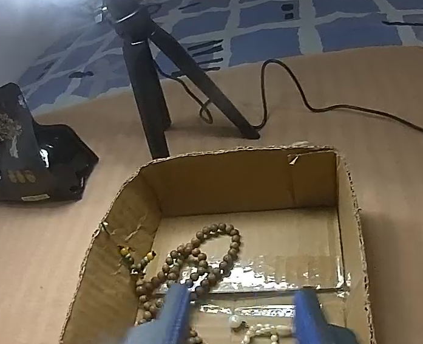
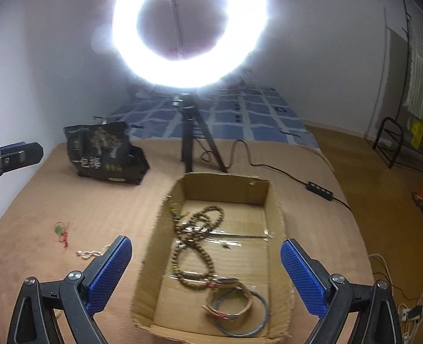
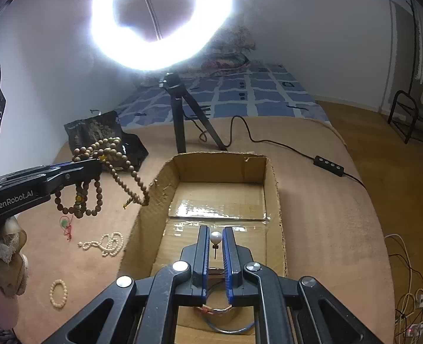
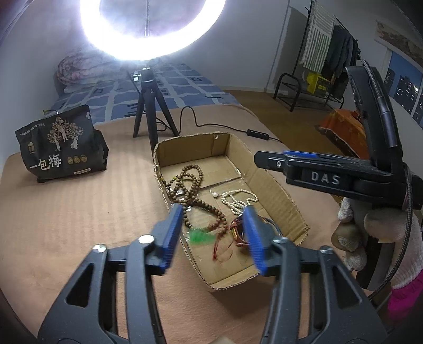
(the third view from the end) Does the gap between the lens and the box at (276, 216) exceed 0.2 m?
Yes.
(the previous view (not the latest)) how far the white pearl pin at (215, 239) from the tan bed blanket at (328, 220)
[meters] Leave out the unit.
0.227
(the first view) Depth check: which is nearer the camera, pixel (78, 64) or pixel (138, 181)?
pixel (138, 181)
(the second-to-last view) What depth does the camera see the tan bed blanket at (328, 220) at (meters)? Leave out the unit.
0.240
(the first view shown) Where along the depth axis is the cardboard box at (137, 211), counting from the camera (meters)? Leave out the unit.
0.301
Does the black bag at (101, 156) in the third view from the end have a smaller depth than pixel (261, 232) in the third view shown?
No.
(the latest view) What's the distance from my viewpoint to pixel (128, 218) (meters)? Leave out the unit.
0.240
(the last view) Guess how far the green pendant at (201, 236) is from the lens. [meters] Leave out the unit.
0.233
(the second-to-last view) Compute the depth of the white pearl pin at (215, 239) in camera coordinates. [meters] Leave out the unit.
0.114
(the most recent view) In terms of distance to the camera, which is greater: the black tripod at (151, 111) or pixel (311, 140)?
pixel (311, 140)
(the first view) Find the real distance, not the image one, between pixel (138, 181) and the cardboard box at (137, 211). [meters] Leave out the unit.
0.026
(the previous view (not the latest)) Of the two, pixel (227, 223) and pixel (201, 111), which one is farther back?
pixel (201, 111)
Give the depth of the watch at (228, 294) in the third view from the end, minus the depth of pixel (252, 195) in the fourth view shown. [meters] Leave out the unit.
-0.098
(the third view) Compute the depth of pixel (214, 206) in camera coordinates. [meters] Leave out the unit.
0.288
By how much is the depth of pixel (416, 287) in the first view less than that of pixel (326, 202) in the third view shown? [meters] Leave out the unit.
0.044
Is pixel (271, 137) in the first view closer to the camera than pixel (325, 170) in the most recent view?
No.
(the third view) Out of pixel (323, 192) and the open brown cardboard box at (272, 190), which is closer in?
open brown cardboard box at (272, 190)
